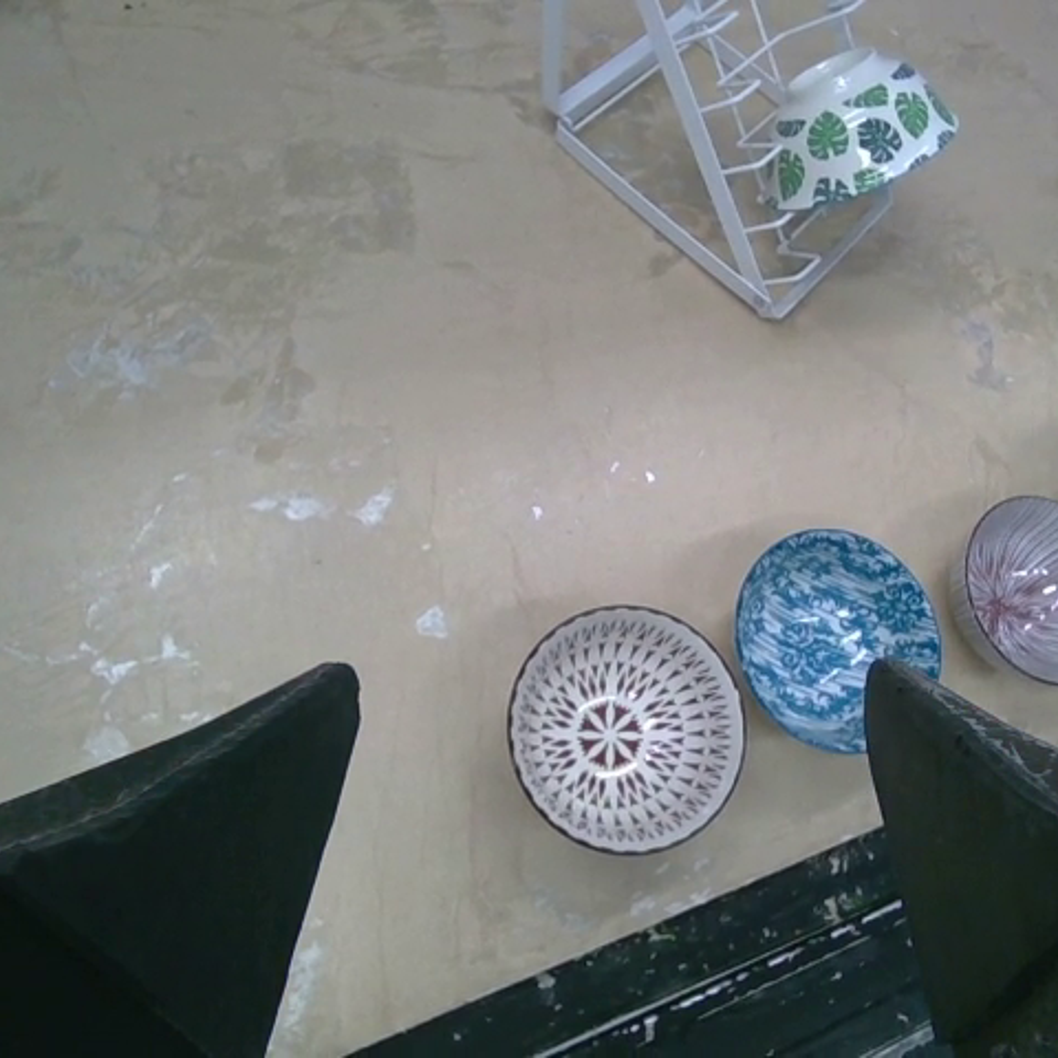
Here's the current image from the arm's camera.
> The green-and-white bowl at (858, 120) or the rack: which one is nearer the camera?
green-and-white bowl
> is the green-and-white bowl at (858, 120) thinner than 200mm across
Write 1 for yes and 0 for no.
1
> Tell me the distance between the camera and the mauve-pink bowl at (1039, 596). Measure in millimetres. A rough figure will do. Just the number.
539
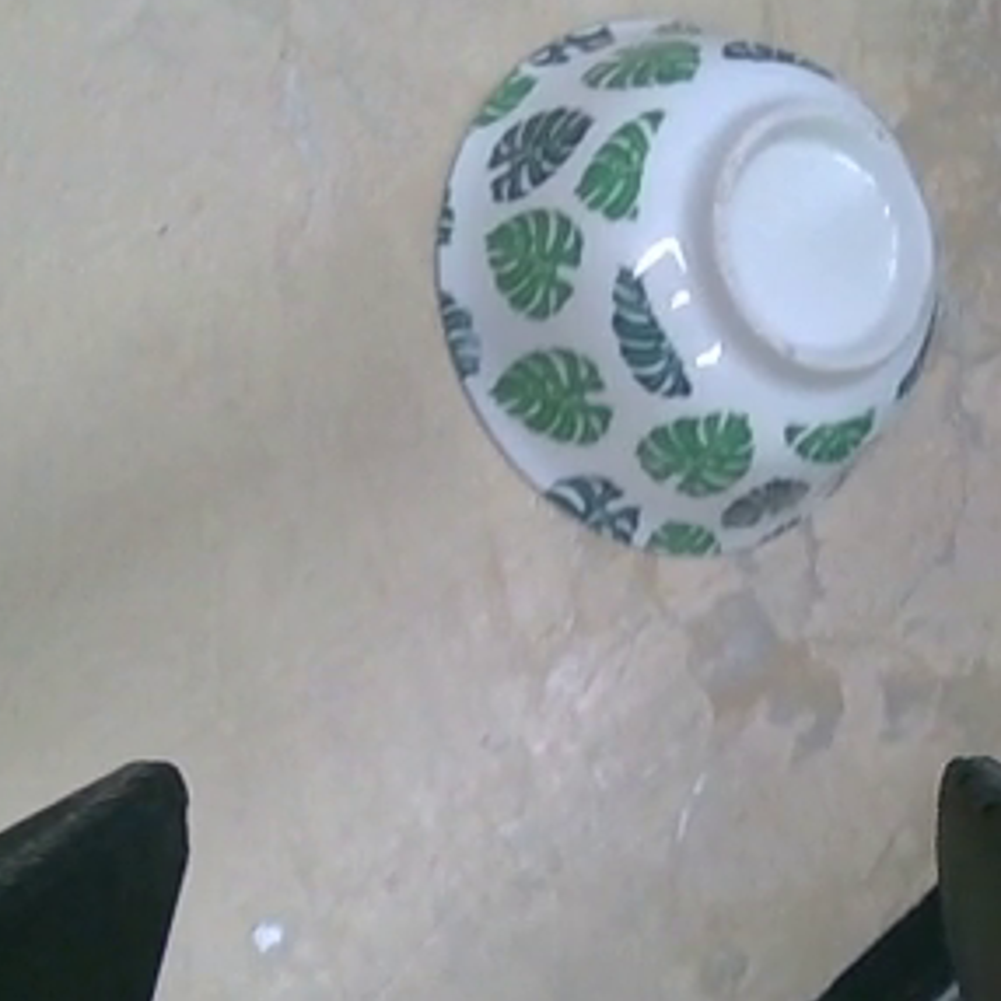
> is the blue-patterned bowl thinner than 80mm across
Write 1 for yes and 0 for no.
0
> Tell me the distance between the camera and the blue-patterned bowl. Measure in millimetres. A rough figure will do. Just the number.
261
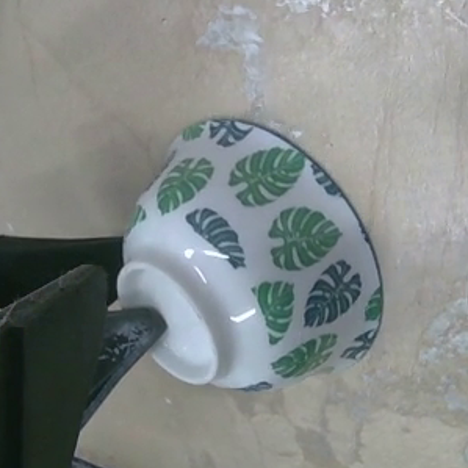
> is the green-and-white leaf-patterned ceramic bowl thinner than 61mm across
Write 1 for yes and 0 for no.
0
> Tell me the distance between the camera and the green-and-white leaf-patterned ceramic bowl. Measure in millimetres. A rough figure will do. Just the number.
209
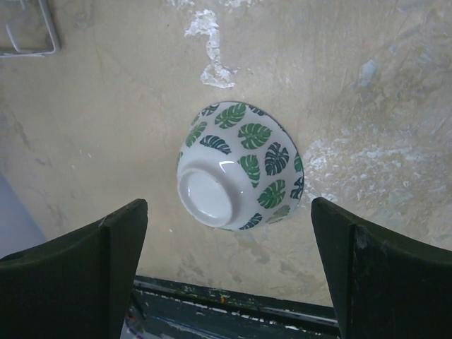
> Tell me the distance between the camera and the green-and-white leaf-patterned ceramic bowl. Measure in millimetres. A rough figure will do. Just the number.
199
